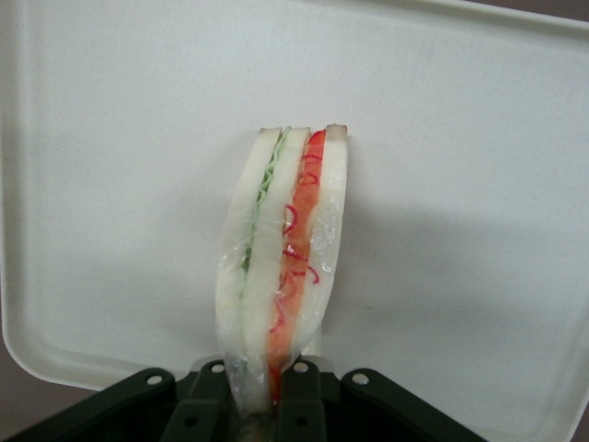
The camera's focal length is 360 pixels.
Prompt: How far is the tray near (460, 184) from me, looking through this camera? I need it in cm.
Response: 20.5 centimeters

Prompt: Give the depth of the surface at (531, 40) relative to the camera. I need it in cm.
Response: 18.5 centimeters

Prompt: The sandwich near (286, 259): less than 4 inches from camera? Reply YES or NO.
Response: NO

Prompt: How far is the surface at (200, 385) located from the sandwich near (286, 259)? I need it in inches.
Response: 2.2 inches

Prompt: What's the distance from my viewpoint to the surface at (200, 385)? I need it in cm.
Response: 10.8 centimeters

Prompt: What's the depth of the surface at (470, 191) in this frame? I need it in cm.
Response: 20.5 centimeters

